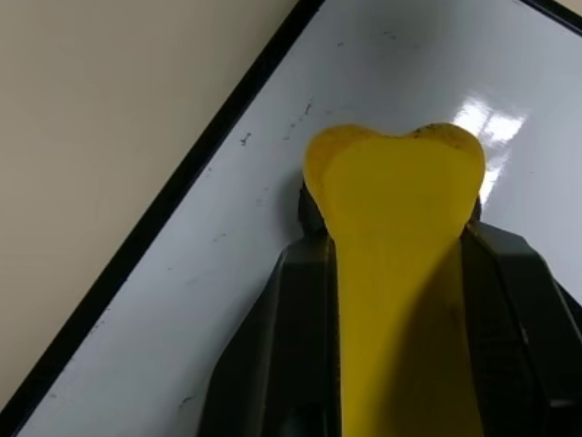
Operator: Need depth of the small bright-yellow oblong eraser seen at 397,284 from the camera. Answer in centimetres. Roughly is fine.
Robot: 9 cm from the camera.
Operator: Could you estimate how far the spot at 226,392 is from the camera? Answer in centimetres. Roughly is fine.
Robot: It's 7 cm away.
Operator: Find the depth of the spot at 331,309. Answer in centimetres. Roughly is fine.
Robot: Close to 8 cm.
